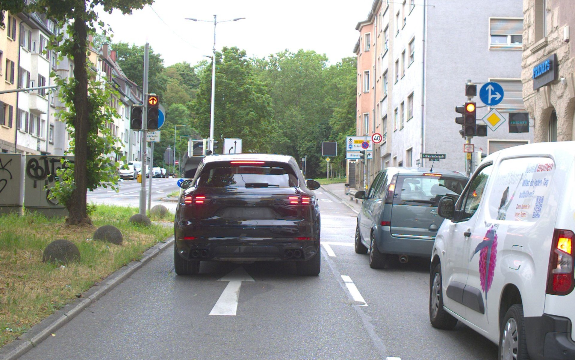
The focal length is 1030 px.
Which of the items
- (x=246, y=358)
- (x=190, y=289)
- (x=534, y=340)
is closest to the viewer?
(x=534, y=340)

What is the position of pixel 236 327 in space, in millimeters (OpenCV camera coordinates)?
(-461, 1409, 9629)

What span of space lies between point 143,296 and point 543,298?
620cm

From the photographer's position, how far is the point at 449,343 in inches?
369

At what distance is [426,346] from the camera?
9.08m

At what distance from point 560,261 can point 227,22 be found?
50.7m

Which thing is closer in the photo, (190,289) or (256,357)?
(256,357)

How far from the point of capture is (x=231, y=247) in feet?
43.0

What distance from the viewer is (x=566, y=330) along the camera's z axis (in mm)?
6280

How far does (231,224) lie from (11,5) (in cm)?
390

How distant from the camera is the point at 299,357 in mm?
8321

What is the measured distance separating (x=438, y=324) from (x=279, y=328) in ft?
5.64

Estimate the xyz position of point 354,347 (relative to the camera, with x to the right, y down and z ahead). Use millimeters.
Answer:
(595, 1477, 8910)

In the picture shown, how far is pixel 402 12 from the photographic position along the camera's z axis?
59.6 metres

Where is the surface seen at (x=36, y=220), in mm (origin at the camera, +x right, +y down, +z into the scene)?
(-4545, 803, 18720)

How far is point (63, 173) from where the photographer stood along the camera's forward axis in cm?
2146

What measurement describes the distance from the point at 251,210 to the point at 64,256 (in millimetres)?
2478

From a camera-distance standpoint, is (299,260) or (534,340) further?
(299,260)

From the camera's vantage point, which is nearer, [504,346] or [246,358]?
[504,346]

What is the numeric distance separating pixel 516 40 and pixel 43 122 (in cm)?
4353

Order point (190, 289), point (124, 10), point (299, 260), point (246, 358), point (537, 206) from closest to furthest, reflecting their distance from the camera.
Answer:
1. point (537, 206)
2. point (246, 358)
3. point (190, 289)
4. point (299, 260)
5. point (124, 10)

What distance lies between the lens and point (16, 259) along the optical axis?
43.1 feet

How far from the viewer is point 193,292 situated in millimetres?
12322
